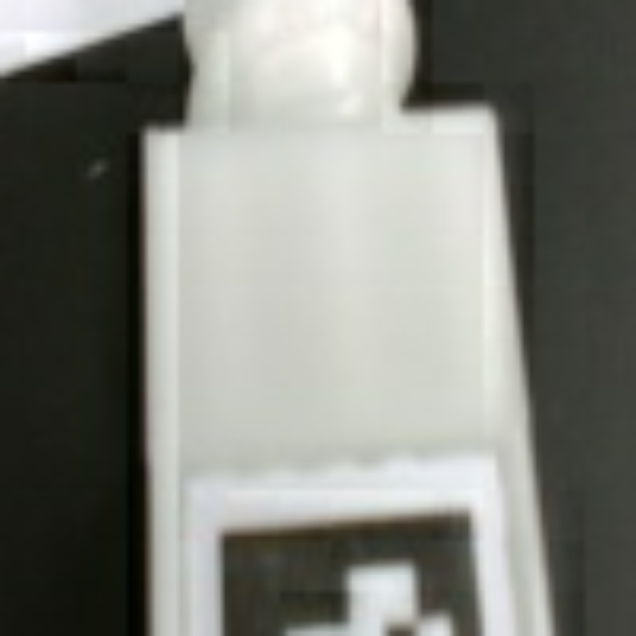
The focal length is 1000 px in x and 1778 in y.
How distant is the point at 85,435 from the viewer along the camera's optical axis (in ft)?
0.358

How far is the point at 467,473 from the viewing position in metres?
0.079

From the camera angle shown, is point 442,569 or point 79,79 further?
point 79,79

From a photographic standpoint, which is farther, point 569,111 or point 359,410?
point 569,111

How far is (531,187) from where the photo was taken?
0.122m

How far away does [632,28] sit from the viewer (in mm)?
130

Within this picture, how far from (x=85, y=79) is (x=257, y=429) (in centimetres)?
5.3

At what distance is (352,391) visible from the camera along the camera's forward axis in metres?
0.080

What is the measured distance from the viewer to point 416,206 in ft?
0.276

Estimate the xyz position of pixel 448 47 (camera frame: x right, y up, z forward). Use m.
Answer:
(0.016, 0.019, 0.127)

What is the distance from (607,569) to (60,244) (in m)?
0.065

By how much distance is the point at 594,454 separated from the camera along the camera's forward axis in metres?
0.113

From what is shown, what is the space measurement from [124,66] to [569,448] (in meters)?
0.059

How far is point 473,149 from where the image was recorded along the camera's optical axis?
0.086m

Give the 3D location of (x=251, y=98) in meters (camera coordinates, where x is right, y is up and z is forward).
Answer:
(-0.006, 0.010, 0.084)

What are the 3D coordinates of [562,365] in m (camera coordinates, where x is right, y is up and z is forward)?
(0.028, -0.003, 0.116)

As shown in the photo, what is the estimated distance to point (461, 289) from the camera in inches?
3.26

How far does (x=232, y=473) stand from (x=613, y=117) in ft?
0.222
